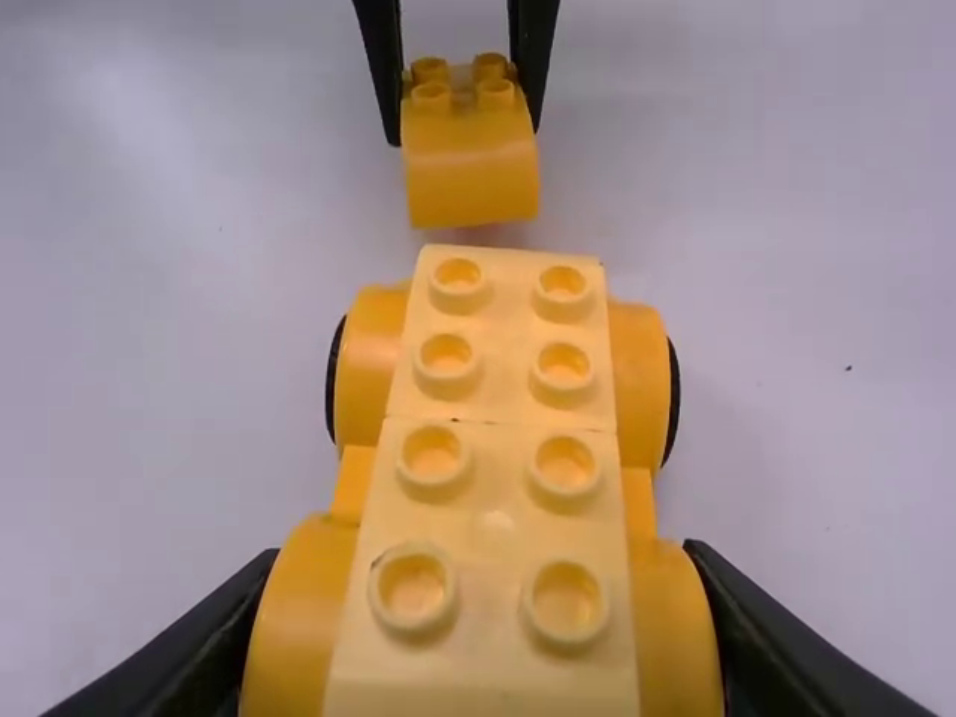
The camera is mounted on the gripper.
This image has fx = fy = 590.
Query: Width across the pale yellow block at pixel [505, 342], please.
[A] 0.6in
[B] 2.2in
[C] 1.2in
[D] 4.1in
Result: [C] 1.2in
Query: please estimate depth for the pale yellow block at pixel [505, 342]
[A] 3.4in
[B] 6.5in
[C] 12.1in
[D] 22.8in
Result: [A] 3.4in
